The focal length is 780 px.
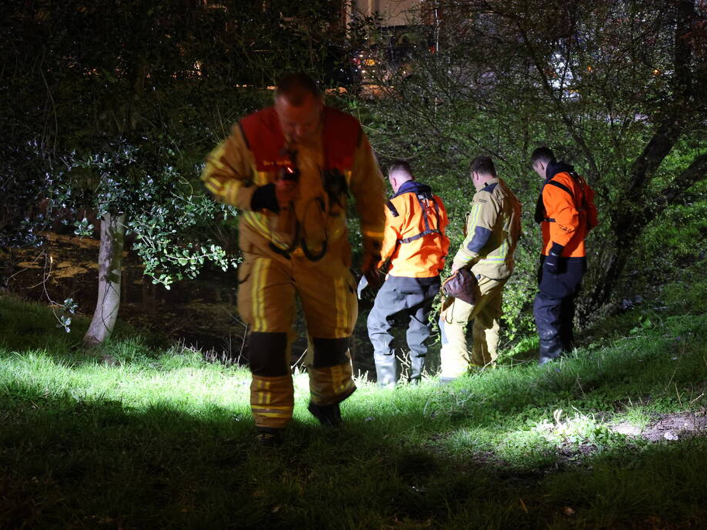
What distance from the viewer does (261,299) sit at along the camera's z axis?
14.5 feet

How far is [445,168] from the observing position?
35.9 feet

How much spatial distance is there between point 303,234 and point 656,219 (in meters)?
6.81

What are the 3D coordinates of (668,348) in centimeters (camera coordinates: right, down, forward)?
(274, 72, 670)

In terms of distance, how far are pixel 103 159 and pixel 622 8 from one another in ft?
22.0

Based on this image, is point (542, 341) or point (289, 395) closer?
point (289, 395)

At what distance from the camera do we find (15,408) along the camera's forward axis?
189 inches

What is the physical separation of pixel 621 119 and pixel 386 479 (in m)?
7.08

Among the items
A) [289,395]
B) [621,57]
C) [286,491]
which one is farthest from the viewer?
[621,57]

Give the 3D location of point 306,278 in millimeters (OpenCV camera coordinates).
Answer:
(-276, 82, 4550)

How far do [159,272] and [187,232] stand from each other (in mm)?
4286

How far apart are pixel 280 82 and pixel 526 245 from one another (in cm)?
680

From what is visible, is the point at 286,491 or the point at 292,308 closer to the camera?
the point at 286,491

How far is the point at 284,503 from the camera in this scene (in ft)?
11.7

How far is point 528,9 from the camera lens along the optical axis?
9169 millimetres

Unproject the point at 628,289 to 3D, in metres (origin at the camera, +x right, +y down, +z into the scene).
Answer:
(3.70, 0.33, 10.38)

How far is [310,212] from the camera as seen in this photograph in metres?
4.40

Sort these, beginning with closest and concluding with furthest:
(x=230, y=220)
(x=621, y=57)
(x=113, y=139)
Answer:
(x=113, y=139) < (x=621, y=57) < (x=230, y=220)

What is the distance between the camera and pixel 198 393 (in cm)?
594

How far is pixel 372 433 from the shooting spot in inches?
184

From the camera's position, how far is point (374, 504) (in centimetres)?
351

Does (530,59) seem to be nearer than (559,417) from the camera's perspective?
No

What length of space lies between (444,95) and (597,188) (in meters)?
2.74
